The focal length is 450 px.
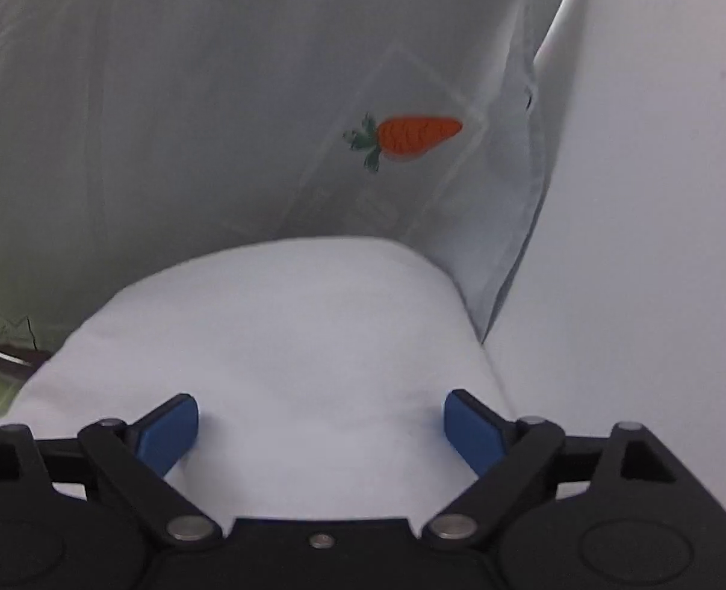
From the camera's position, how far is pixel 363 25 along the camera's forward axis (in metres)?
0.217

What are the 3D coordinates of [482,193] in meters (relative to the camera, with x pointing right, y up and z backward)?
(0.067, 0.056, -0.239)

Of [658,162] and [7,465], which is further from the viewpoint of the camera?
[658,162]

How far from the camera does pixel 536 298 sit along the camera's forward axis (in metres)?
0.210

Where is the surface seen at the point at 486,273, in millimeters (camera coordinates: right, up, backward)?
(67, 12, -236)

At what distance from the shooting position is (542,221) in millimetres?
218

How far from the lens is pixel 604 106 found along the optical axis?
0.181 metres

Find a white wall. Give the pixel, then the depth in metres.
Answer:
(677,171), 0.137 metres

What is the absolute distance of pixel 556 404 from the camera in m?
0.177

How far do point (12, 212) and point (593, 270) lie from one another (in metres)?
0.333

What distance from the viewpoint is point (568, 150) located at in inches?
8.05

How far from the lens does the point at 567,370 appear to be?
176 mm

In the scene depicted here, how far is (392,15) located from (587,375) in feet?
0.686

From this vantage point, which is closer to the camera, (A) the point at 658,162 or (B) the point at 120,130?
(A) the point at 658,162

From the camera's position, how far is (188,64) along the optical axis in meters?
0.210

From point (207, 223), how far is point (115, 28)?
0.435 ft

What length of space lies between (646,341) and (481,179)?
0.439 ft

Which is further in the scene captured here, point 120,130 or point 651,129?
point 120,130
